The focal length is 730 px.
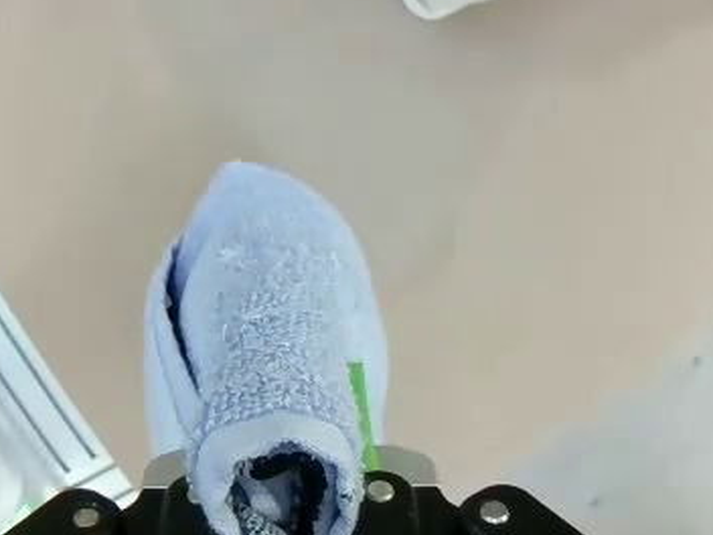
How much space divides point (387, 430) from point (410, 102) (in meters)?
0.230

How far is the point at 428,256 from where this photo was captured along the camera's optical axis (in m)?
0.501

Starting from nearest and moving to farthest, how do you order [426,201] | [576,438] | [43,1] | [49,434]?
[43,1]
[426,201]
[49,434]
[576,438]

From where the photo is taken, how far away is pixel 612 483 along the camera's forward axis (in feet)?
5.513

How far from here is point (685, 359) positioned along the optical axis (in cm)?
165.1

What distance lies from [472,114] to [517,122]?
0.110 ft

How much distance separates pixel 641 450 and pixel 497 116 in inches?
56.72

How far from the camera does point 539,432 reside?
1.802 feet

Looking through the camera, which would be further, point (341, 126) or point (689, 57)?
point (689, 57)

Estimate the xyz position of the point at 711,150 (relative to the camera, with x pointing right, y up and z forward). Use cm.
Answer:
(28.3, 8.6, 53.2)

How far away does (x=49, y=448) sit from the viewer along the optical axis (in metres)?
0.618

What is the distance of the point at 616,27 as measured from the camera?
19.52 inches

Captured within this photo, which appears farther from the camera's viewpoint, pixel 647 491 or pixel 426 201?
pixel 647 491

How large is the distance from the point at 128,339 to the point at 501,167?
0.278m

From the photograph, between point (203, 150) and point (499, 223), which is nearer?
point (203, 150)

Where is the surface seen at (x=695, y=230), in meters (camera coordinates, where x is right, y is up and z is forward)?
(0.269, 0.026, 0.542)

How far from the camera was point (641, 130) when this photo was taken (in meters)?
0.515

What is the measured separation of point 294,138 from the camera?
1.532 ft

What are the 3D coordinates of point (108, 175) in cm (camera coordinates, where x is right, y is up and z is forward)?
(-15.7, 5.8, 44.8)

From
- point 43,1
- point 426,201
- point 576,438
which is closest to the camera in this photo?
point 43,1

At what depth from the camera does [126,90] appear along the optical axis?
0.440 metres

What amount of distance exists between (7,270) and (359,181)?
241mm

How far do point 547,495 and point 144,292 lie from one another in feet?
4.644
